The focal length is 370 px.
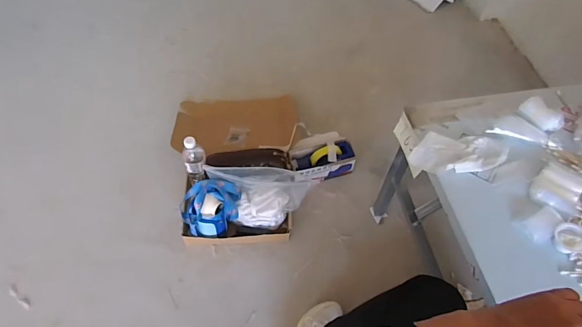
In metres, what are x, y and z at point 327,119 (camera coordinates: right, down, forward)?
(0.142, -0.168, 1.454)

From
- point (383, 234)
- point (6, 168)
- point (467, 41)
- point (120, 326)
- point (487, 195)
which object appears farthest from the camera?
point (467, 41)

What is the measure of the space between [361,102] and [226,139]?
568mm

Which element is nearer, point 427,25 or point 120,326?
point 120,326

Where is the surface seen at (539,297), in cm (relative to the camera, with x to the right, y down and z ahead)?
(23.2, 12.6, 34.4)

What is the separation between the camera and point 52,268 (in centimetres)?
101.3

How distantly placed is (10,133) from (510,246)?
5.462ft

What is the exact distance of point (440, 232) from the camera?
104.4 centimetres

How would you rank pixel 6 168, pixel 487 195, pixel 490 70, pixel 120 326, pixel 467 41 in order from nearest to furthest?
pixel 487 195
pixel 120 326
pixel 6 168
pixel 490 70
pixel 467 41

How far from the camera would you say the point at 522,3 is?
143.3cm

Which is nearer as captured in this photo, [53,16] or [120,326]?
[120,326]

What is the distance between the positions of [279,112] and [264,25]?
2.060 ft

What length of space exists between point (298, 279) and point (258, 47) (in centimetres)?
107.9

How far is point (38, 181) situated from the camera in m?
1.24

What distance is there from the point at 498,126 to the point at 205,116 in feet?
2.95

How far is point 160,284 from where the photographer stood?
101.4 cm

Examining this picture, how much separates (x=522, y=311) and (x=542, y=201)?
1.346 feet

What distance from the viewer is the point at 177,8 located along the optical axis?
5.340 ft

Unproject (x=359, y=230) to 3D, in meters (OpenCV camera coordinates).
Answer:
(0.210, 0.208, 1.140)

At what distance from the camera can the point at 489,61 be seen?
58.39 inches

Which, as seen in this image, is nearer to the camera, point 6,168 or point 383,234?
point 383,234

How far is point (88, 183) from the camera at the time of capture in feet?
4.06

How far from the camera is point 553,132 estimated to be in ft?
2.52
